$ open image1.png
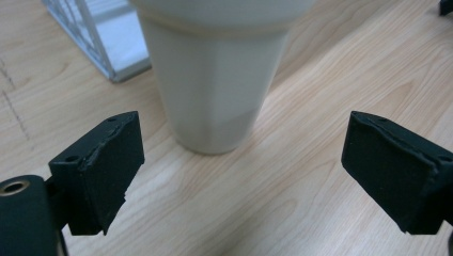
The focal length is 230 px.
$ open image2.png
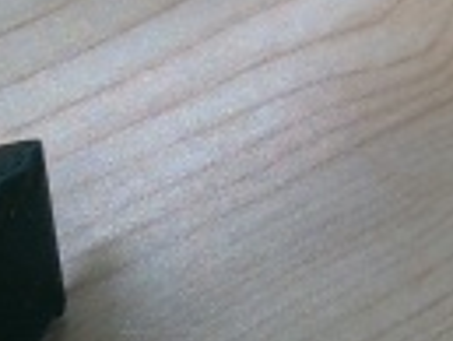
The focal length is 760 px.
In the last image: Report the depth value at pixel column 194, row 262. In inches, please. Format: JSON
{"result_in": 3.9}
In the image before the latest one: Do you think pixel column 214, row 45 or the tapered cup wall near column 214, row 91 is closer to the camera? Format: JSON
{"result": "pixel column 214, row 45"}
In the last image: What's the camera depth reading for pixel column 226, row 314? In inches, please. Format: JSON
{"result_in": 3.8}
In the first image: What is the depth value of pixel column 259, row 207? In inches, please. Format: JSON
{"result_in": 6.0}
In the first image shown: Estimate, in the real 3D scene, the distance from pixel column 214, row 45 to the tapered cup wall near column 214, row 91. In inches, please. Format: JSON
{"result_in": 1.1}
